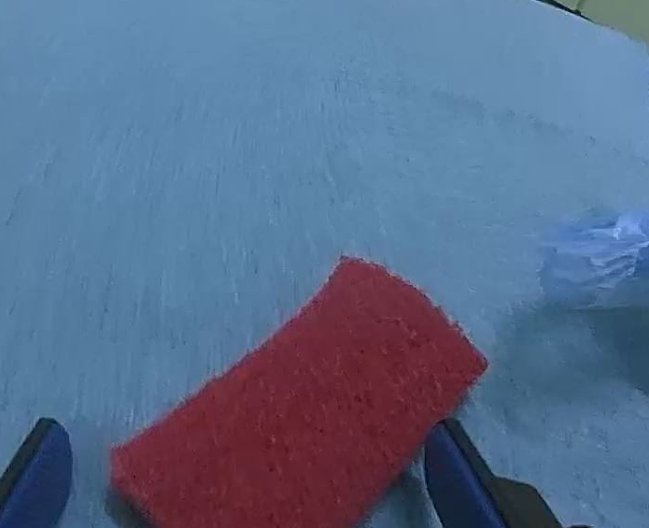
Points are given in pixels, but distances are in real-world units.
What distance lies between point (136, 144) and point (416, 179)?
0.09 metres

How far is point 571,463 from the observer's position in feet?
0.44

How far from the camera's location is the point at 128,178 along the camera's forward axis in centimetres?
16.7

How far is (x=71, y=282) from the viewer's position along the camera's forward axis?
0.450 ft

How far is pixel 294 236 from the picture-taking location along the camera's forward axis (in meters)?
0.17

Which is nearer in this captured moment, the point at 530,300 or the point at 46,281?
the point at 46,281

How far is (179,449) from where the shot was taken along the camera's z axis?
104mm

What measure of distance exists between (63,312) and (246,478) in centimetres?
6.4

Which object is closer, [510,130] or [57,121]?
[57,121]

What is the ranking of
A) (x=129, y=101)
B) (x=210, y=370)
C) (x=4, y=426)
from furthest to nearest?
1. (x=129, y=101)
2. (x=210, y=370)
3. (x=4, y=426)

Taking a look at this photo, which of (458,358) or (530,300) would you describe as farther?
(530,300)

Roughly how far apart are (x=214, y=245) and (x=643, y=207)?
18.3cm

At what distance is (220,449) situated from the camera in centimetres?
10.6

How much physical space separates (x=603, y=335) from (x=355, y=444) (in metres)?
0.10

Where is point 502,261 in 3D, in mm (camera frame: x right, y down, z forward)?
(57, -1, 178)

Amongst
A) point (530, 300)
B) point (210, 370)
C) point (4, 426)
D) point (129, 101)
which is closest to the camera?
point (4, 426)

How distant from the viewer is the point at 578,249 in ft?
0.45

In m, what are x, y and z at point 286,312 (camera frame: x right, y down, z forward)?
(-0.010, 0.012, 0.146)

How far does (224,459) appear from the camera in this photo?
10.5 cm

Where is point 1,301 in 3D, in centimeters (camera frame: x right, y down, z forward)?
(-8.1, 0.9, 12.8)

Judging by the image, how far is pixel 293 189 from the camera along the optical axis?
0.18 metres

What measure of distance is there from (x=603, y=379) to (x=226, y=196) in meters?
0.13

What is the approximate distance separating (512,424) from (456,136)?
12.1 centimetres
